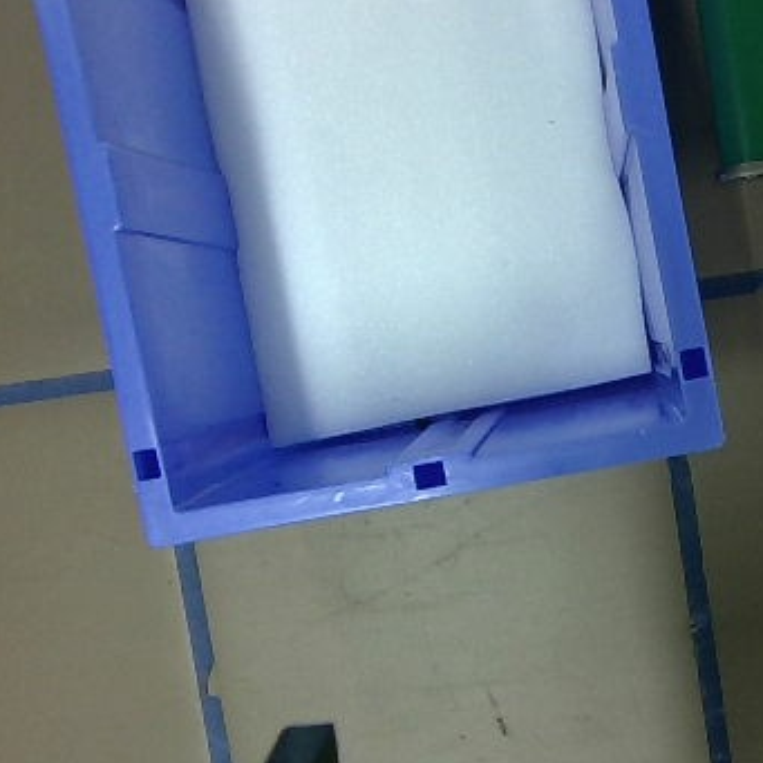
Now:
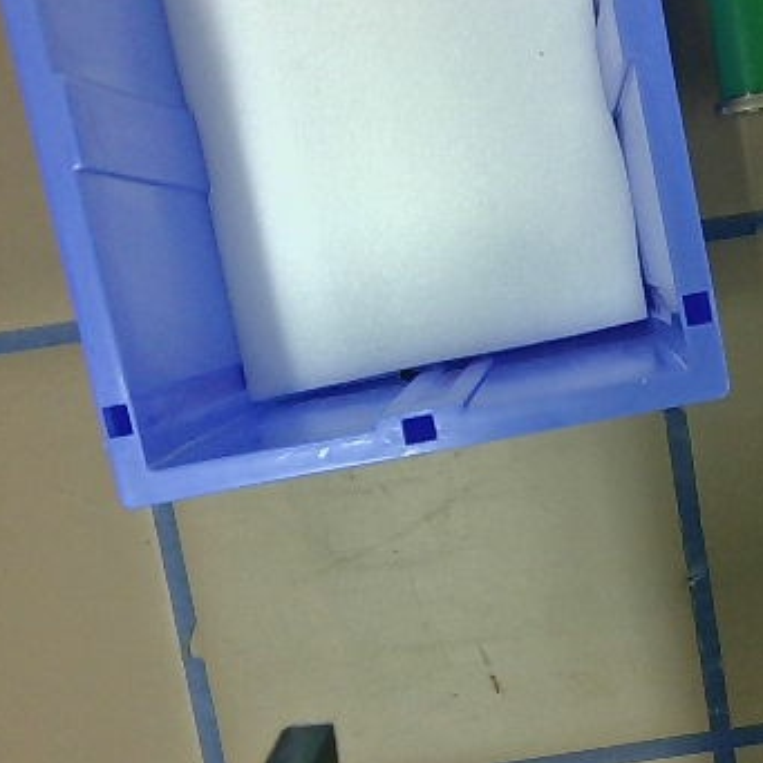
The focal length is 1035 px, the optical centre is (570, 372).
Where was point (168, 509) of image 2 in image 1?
[190, 549]
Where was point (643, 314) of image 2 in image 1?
[647, 368]
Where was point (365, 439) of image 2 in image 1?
[379, 484]
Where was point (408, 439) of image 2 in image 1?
[419, 484]
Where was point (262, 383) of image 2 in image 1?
[283, 431]
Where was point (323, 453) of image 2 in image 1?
[338, 496]
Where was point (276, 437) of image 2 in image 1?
[295, 481]
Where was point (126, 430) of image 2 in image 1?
[154, 473]
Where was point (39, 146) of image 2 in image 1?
[82, 208]
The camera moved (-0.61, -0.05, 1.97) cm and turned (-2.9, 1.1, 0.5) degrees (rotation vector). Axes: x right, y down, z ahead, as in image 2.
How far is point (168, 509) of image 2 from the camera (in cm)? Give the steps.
In image 1: (190, 549)
Lens distortion: small
Corrected for the turn = (190, 549) rotated by (2.9, -1.1, -0.5) degrees = (172, 500)
Disparity in y = 500 - 509 = -9 px, too small to triangulate
Depth ≈ 48.6 cm
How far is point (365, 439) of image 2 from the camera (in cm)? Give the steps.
In image 1: (379, 484)
Lens distortion: small
Corrected for the turn = (379, 484) rotated by (2.9, -1.1, -0.5) degrees = (360, 433)
Disparity in y = 433 - 439 = -6 px, too small to triangulate
Depth ≈ 32.3 cm
